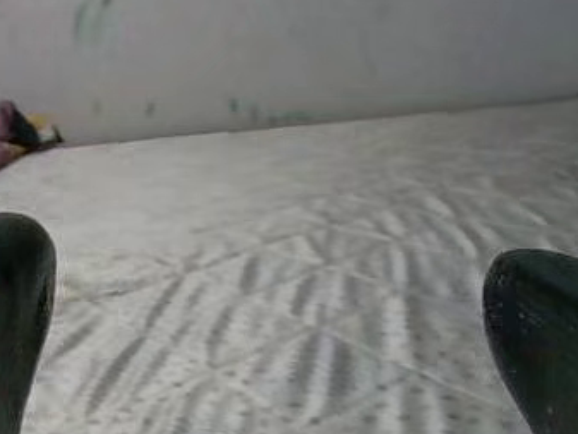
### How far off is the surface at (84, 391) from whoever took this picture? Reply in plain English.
The surface at (84, 391) sits 0.489 metres from the camera.

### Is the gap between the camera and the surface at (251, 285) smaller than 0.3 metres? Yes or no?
no

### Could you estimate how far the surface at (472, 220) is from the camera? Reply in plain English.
The distance from the camera to the surface at (472, 220) comes out to 0.770 metres.

